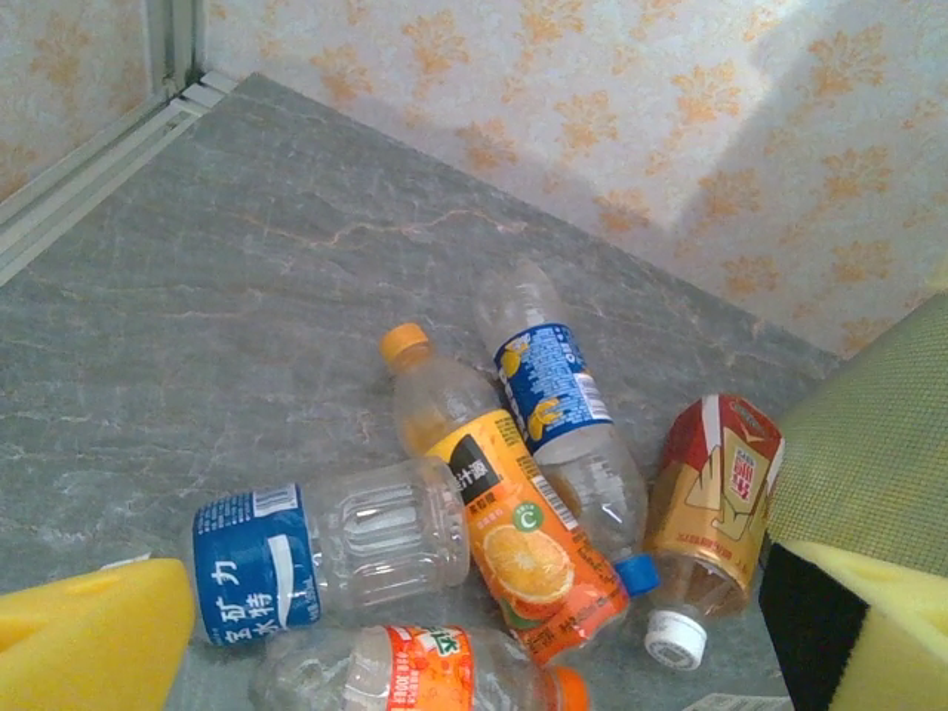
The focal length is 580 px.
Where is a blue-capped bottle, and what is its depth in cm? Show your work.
Location: (560, 414)
Opposite edges: (498, 272), (644, 592)
Size in pixels = √((644 - 498)² + (592 - 272)²) = 352 px
Actual size ≈ 22.6 cm
Distance from the camera = focal length × actual size / size in pixels = 580 × 22.6 / 352 = 37.2 cm
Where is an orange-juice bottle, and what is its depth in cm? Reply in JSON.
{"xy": [557, 591], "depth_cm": 28.6}
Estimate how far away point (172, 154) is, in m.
0.44
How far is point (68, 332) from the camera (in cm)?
33.3
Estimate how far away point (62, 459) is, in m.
0.29
